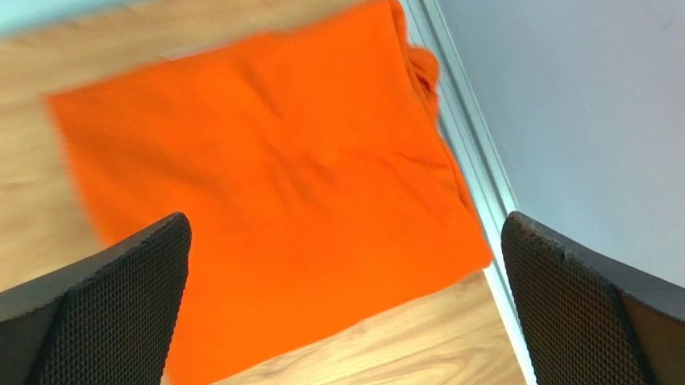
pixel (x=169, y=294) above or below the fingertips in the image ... below
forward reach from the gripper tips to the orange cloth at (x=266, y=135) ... 16 centimeters
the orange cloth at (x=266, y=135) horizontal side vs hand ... left
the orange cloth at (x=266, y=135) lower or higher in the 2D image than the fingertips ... higher
